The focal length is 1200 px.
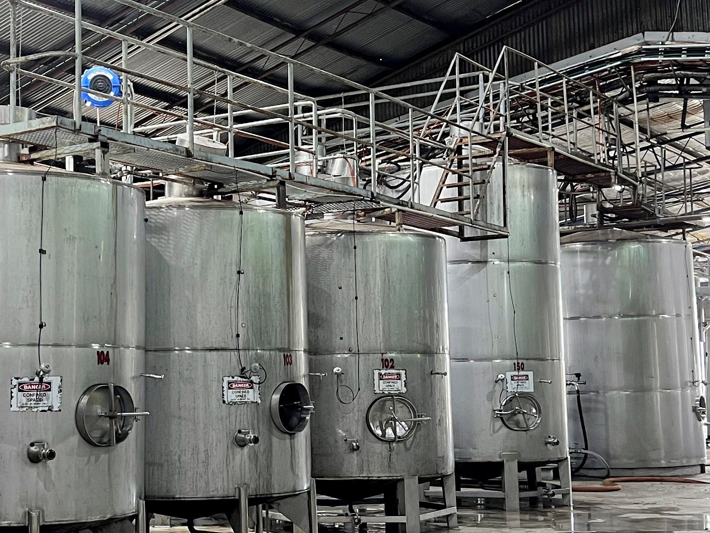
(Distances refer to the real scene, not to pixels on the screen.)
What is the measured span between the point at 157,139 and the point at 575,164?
12.0m

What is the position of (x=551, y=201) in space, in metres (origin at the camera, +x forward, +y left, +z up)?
(19.53, -3.06, 1.03)

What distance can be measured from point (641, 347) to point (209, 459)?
14.3m

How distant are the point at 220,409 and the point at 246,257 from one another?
5.29 feet

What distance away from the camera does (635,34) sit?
85.3 feet

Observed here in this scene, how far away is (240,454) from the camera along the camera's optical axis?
12.4 metres

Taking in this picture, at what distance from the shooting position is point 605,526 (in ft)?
55.2

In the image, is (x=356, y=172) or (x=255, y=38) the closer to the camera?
(x=356, y=172)

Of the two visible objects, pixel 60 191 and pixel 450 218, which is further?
pixel 450 218

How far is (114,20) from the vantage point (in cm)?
2202

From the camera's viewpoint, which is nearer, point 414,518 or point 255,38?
point 414,518

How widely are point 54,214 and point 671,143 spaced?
26.4 metres

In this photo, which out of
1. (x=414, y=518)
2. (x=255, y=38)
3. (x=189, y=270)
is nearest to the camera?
(x=189, y=270)

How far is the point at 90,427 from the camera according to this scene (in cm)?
1042

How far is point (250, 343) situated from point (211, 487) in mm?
1544

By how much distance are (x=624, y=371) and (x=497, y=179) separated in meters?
7.46

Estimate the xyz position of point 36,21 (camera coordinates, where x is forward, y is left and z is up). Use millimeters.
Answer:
(21039, 5731, 4400)

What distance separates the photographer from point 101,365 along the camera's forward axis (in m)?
10.7

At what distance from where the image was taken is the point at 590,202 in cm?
2574

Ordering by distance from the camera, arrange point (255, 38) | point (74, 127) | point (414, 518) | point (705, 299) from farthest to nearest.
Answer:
1. point (705, 299)
2. point (255, 38)
3. point (414, 518)
4. point (74, 127)

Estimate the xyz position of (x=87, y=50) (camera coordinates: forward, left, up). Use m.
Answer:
(21.80, 4.96, 4.01)

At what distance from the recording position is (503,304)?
735 inches

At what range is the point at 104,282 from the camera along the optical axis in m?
10.8
